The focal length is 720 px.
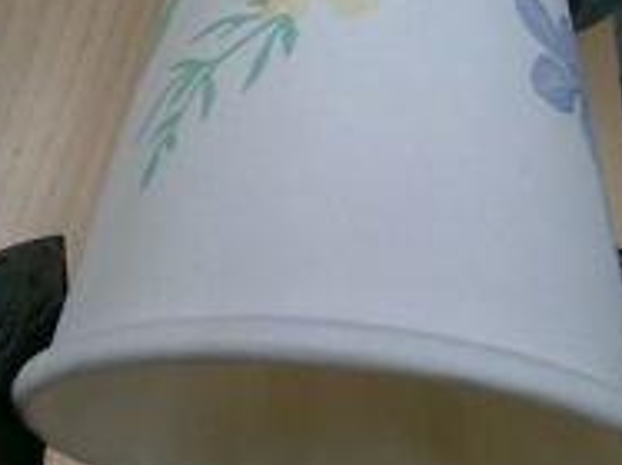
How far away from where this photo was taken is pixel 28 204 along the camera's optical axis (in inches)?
8.62

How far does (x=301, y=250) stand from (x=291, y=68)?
0.061 feet

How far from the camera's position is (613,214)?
0.908ft

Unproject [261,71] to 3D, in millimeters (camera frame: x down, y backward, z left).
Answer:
(-13, -61, 4)

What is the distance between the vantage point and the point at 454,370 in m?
0.047

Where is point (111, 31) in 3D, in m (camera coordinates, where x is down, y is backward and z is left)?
(-0.072, -0.255, 0.071)

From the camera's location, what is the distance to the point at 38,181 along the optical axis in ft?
0.730

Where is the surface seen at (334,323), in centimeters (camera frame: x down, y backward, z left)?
(0.6, -4.7, -0.1)

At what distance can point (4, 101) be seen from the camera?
232mm

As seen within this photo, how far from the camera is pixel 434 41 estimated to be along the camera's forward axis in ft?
0.211

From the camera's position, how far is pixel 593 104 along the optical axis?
0.297 meters

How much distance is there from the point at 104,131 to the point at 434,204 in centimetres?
20.2

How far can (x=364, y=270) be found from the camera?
0.161 ft

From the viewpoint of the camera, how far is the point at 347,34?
0.063m
